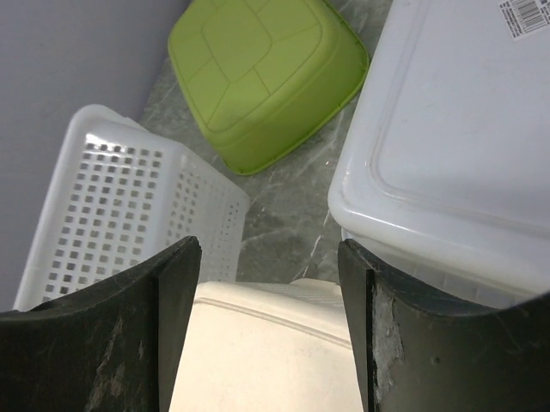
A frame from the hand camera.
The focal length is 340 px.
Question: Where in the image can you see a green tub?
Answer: [266, 77]

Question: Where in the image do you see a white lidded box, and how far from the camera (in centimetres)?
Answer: [464, 145], 24.0 centimetres

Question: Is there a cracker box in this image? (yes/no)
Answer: no

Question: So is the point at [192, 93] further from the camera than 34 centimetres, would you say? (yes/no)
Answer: yes

